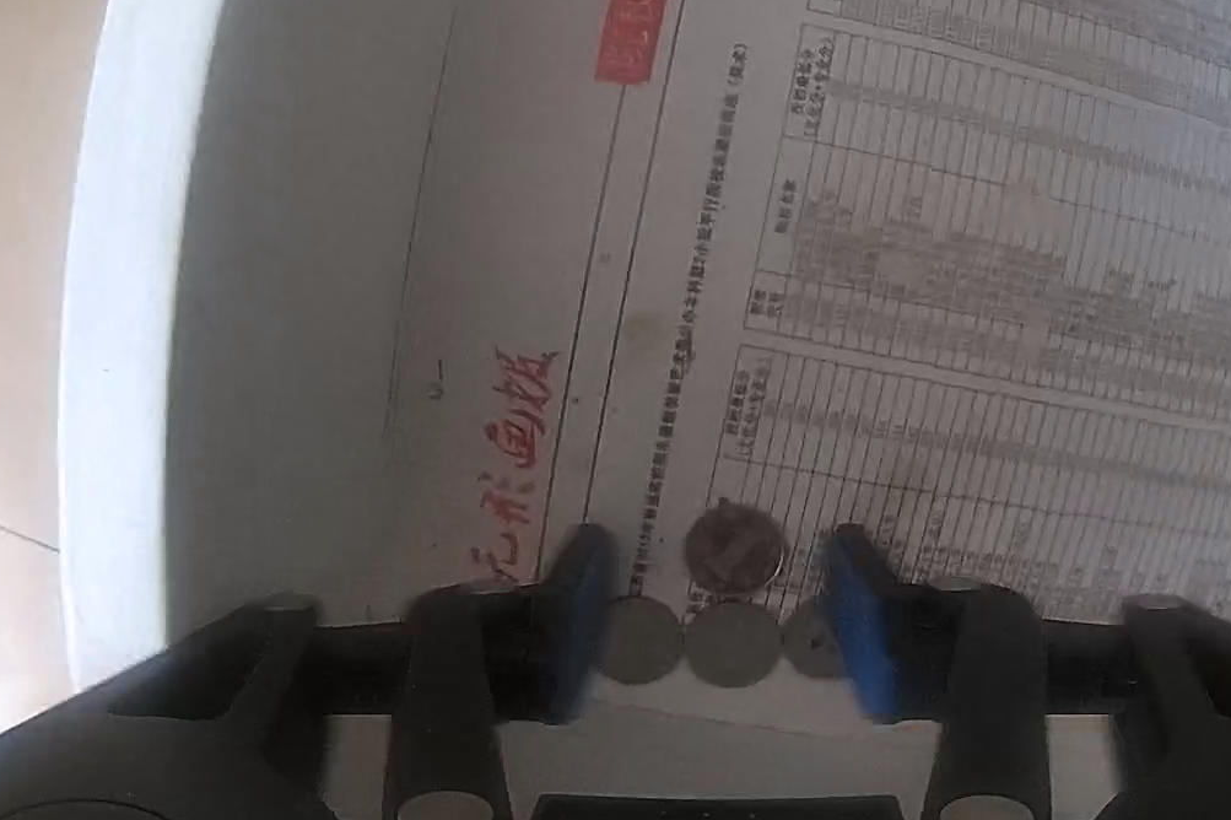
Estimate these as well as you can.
### How much is the width of the small round coin at (733,551)? Report lengths in cm.
1.9 cm

### what depth is the small round coin at (733,551) at
Report lengths in cm.
16.9 cm

